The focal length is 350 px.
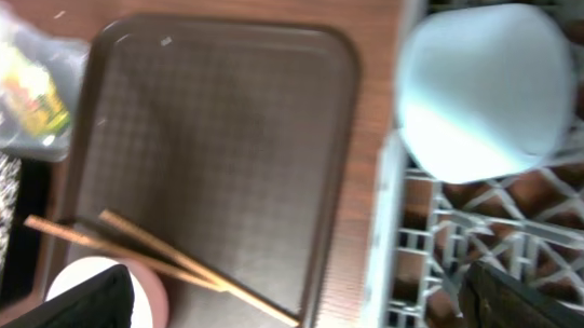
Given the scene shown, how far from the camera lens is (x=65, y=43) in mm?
406

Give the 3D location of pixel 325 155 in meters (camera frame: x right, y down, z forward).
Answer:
(0.031, -0.008, 0.329)

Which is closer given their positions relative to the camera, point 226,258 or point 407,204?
point 407,204

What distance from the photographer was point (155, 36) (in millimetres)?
387

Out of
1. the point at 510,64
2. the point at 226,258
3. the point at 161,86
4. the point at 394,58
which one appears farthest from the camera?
the point at 161,86

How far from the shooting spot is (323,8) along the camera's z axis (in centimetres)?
34.3

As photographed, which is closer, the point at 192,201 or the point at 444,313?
the point at 444,313

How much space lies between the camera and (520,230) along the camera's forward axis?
0.890ft

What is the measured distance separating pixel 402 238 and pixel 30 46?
0.459 m

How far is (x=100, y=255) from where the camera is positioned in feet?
1.255

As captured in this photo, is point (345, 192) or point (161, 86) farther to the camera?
point (161, 86)

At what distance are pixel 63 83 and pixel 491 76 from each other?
0.437 metres

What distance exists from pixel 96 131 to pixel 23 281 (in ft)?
0.614

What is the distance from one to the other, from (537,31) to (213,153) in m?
0.280

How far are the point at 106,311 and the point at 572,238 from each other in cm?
31.1

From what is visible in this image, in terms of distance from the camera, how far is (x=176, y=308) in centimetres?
35.5

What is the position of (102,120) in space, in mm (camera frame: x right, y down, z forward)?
(-216, -50, 396)

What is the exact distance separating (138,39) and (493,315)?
42.0 centimetres

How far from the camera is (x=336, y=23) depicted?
0.338 metres

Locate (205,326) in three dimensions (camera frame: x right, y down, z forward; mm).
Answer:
(-86, 161, 346)

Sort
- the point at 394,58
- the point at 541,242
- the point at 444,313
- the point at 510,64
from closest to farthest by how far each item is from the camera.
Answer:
1. the point at 510,64
2. the point at 541,242
3. the point at 444,313
4. the point at 394,58

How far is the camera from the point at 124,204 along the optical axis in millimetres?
380

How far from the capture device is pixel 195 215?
0.358m
